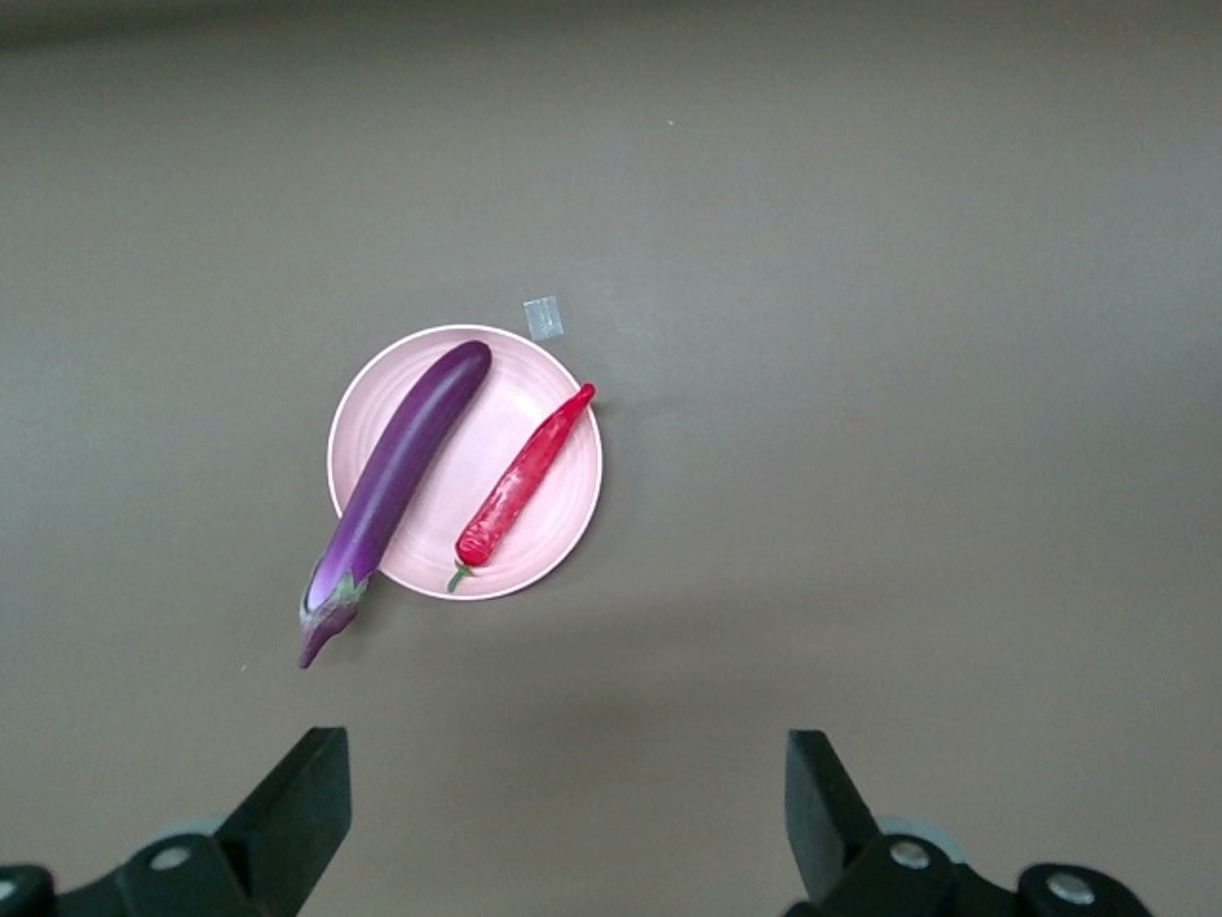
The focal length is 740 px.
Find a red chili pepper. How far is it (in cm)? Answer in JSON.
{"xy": [524, 476], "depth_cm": 52.7}
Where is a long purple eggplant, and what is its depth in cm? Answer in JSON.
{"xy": [417, 428], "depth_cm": 50.7}
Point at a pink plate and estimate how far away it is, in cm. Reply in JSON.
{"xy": [527, 383], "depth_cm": 54.3}
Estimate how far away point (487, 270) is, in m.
0.550
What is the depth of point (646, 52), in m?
0.546
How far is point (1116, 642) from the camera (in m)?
0.550
